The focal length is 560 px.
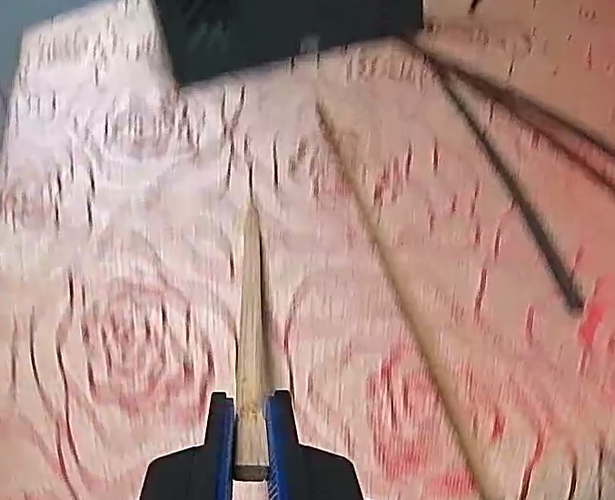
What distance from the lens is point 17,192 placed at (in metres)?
0.326

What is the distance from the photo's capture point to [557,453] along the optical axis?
18.1 cm

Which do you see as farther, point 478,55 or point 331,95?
point 478,55

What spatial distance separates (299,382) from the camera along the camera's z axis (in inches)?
8.39

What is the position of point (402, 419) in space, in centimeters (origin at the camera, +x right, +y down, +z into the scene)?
(3.6, 6.2, 19.8)

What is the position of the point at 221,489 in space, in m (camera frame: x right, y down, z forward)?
(-0.014, 0.040, 0.087)

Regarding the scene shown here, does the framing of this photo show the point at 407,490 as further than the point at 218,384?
No

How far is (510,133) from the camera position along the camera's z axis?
12.83 inches

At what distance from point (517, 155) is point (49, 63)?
1.402ft

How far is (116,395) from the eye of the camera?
214 millimetres

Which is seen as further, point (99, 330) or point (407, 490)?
point (99, 330)

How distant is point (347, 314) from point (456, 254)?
0.204ft

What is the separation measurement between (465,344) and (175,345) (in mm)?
121

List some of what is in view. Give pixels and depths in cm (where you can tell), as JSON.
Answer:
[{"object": "light wooden chopstick", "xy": [252, 298]}, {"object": "rose-patterned table", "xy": [98, 180], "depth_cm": 32.4}]

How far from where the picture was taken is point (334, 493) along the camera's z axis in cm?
8.8

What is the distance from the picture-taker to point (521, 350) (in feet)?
0.707

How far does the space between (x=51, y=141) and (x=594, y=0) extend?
1.798ft

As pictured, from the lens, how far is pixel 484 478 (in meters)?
0.177
